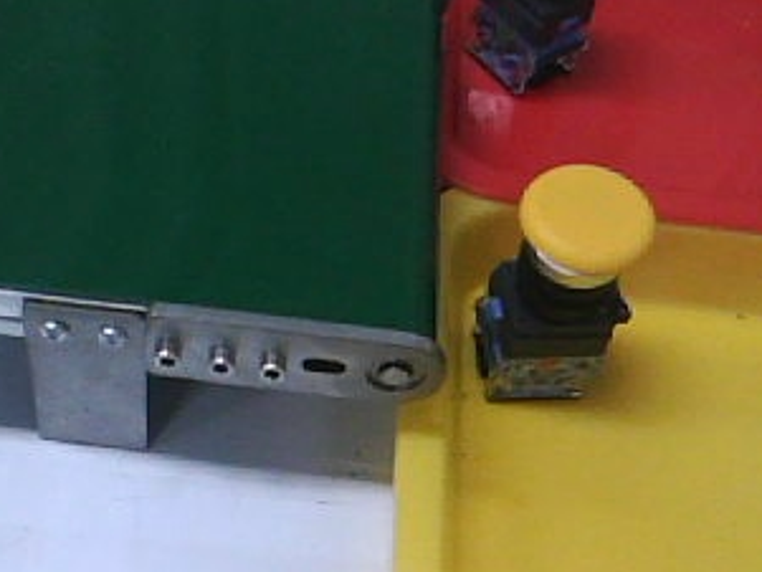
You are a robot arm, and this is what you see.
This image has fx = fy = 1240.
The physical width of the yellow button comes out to 36mm.
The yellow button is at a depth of 345mm.
